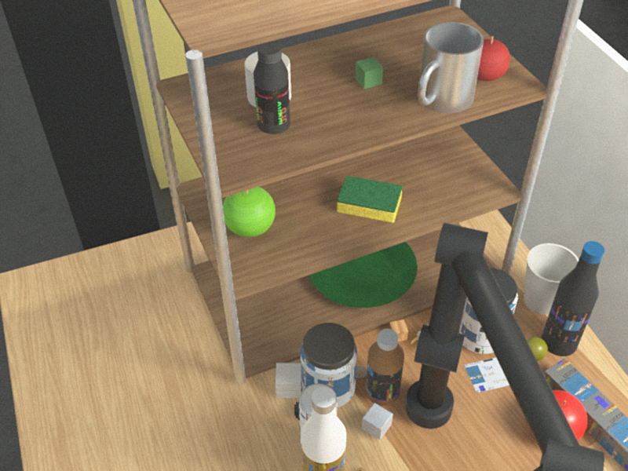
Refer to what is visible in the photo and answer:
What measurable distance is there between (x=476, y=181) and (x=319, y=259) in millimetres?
305

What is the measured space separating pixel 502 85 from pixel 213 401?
25.61 inches

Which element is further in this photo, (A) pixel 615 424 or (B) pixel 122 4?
(B) pixel 122 4

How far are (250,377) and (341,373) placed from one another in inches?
7.26

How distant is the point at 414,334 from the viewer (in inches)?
51.65

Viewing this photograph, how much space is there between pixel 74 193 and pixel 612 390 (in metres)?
1.631

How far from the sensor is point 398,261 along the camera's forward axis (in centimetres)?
140.2

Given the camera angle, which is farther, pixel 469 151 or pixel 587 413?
pixel 469 151

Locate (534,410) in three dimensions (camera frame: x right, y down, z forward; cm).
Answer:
(25.4, 20.2, 89.5)

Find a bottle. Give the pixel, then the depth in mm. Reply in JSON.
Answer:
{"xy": [574, 303], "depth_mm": 1180}

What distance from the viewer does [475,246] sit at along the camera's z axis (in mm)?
1006

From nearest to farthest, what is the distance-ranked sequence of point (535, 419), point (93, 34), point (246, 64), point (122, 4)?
point (535, 419) < point (246, 64) < point (93, 34) < point (122, 4)

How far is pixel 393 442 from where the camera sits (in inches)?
46.25

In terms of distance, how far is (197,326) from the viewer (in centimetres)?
132.8

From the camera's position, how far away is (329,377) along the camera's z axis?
1.145 m

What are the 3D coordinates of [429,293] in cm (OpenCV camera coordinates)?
(20.2, 10.1, 136.3)

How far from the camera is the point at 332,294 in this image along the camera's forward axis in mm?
1343

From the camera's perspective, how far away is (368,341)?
1.303 m

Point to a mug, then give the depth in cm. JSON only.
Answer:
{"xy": [448, 70], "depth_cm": 100.9}
